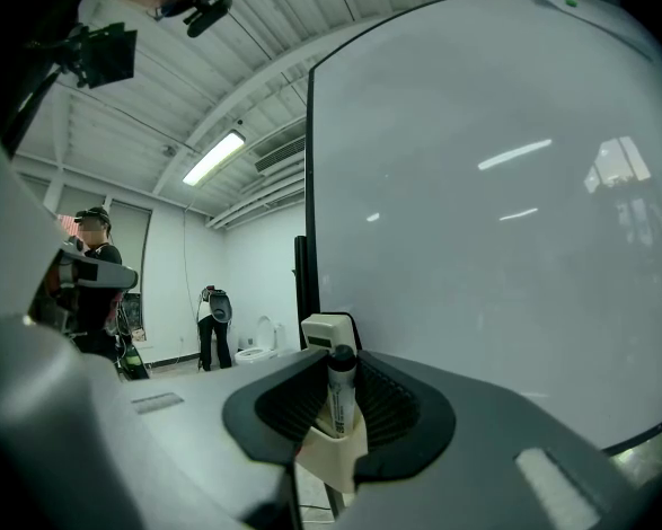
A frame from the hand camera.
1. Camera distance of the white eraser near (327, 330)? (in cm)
16.6 cm, roughly.
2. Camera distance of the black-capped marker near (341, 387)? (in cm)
9.5 cm, roughly.
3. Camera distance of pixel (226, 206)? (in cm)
295.0 cm, roughly.
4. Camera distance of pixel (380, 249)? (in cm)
18.7 cm, roughly.
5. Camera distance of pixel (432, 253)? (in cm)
14.9 cm, roughly.
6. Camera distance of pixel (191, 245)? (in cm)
275.5 cm, roughly.
